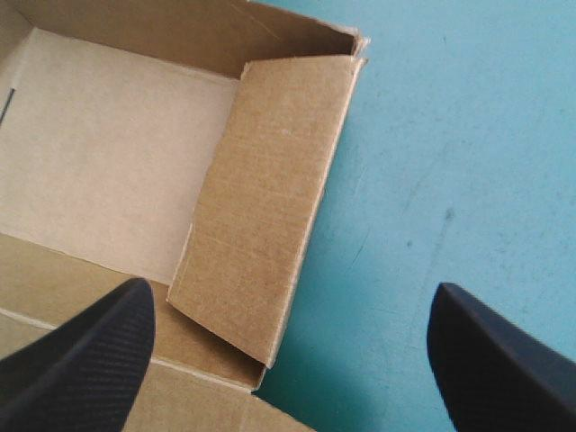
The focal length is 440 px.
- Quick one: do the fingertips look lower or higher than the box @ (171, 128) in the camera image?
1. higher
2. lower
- 2. lower
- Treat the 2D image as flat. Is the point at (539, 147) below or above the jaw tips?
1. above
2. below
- 1. above
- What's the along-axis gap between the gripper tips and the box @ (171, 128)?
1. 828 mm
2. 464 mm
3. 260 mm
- 3. 260 mm
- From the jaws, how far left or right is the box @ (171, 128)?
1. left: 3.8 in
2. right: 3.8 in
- 1. left: 3.8 in
